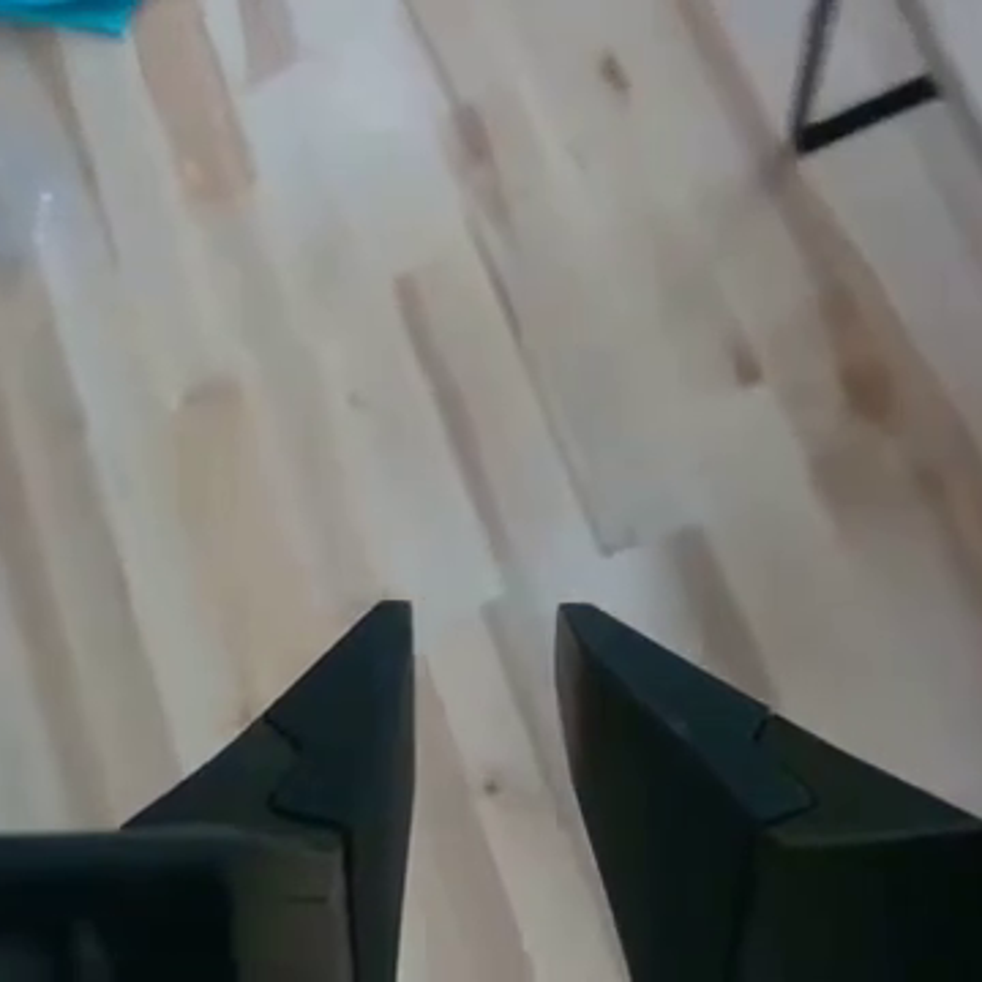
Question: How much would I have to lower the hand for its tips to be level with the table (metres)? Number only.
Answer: 0.271

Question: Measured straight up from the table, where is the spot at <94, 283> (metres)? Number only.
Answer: 0.000

